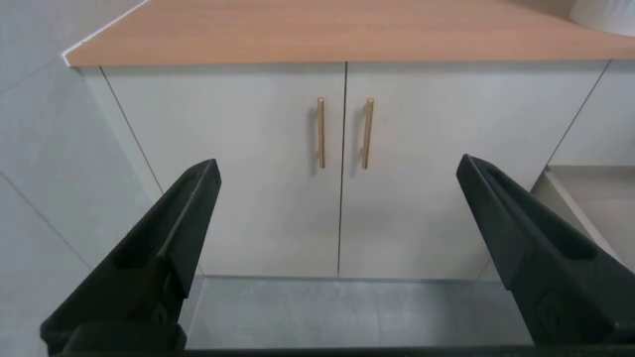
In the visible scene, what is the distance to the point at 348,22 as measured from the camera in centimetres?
59.5

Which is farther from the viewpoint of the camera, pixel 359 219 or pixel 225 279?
pixel 225 279

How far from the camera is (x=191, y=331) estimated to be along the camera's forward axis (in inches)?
36.29

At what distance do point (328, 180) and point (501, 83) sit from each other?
35.0 centimetres

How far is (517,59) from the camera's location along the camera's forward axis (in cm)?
46.2

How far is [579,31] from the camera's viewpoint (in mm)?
534

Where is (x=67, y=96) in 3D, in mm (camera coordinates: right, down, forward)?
(-386, -140, 495)

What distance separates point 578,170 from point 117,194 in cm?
92.1

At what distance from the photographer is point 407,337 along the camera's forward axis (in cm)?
89.6

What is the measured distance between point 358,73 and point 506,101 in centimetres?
25.3

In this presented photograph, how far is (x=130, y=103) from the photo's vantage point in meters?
0.549

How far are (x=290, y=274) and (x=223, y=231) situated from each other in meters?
0.248

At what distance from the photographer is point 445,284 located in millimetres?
1005

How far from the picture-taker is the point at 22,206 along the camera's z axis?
42.7 centimetres

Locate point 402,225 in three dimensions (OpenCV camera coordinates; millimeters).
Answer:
(212, 97, 756)

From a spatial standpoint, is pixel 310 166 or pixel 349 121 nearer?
pixel 349 121

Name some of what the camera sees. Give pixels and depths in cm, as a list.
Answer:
- cabinet doors (342, 139): 58.8 cm
